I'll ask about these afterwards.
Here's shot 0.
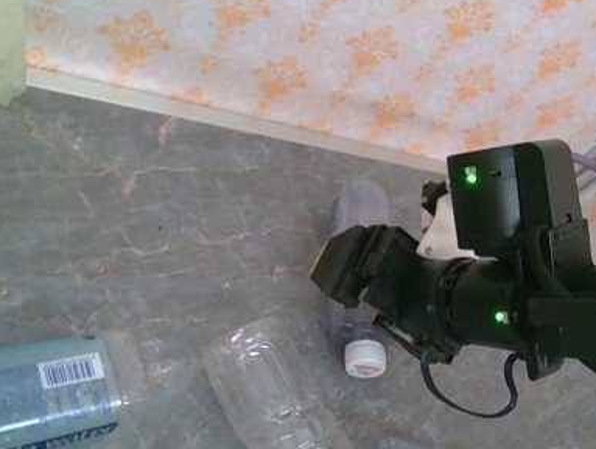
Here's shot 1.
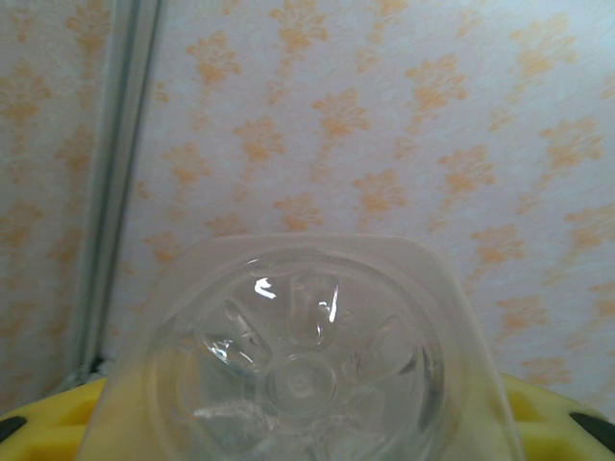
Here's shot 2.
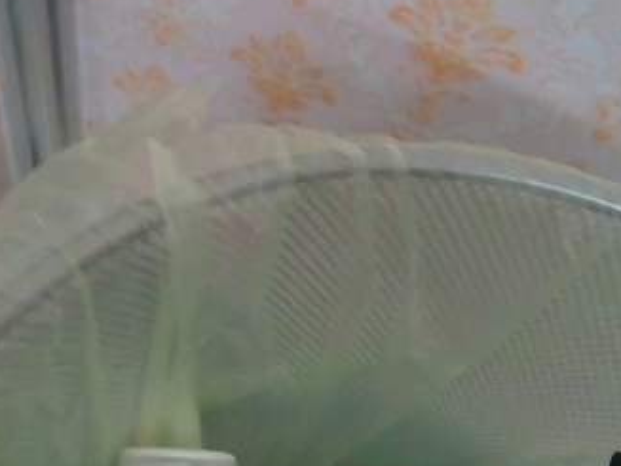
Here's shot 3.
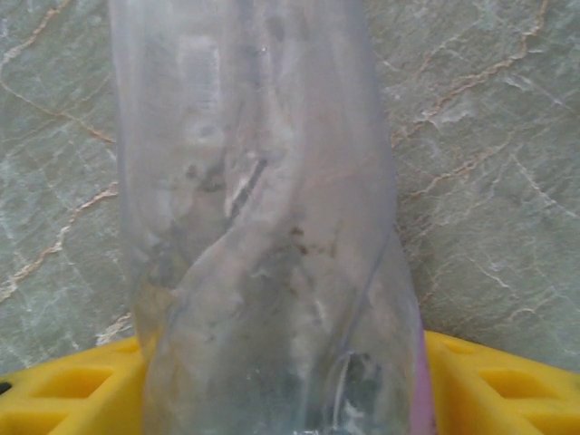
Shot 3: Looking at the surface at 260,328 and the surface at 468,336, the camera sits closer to the surface at 260,328.
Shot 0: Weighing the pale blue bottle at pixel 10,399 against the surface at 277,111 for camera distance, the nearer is the pale blue bottle at pixel 10,399.
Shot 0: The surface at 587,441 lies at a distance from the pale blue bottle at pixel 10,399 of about 21.4 inches.
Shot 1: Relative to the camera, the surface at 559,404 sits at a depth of 2.5 inches.
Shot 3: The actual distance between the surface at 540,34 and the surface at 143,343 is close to 4.9 inches.
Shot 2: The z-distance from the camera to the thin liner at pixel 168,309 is 7.5 inches.
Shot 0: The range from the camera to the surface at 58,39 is 20.5 inches.
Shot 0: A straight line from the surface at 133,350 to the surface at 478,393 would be 13.6 inches long.
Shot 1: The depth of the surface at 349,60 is 14.5 inches.
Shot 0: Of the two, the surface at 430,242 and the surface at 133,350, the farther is the surface at 430,242.
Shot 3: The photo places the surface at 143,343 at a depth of 3.2 inches.
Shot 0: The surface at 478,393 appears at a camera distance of 21.9 inches.
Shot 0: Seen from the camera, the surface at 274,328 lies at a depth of 16.0 inches.
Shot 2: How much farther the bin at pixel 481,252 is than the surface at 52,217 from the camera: 2.0 inches.
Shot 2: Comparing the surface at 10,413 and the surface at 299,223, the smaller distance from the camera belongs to the surface at 10,413.
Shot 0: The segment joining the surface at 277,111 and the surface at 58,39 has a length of 8.7 inches.
